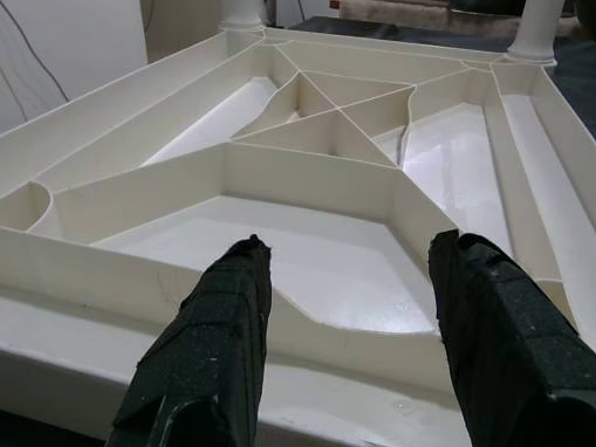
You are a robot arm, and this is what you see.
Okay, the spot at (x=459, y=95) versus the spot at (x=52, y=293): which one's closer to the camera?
the spot at (x=52, y=293)
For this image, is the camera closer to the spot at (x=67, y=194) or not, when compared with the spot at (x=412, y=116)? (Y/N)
Y
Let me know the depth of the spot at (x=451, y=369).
approx. 9.1 centimeters
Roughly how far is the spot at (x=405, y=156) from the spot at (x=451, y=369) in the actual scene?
approx. 26.0 centimeters
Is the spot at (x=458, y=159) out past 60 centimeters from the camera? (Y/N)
N
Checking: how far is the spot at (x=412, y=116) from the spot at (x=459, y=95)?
approx. 8.2 centimeters
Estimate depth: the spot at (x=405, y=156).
approx. 33.5 centimeters
